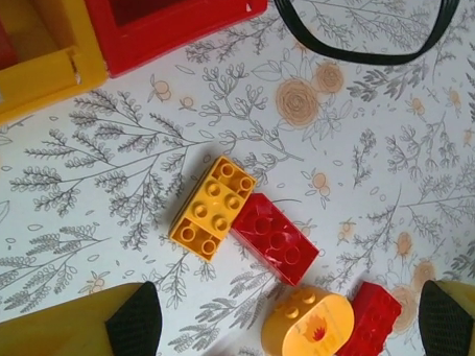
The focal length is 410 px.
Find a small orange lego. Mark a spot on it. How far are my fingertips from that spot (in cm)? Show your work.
Where the fingertips would meet: at (290, 300), depth ≈ 9.4 cm
Small orange lego: at (310, 326), depth ≈ 27.6 cm
Ahead = object depth - fingertip depth = 27.6 - 9.4 = 18.2 cm
Right of the fingertips ≈ 1.7 cm
Down from the fingertips ≈ 8.4 cm
Total distance = √(ahead² + right² + down²) = √(18.2² + 1.7² + 8.4²) = 20.1 cm
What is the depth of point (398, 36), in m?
0.394
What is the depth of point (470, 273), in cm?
40.8
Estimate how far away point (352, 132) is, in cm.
35.3
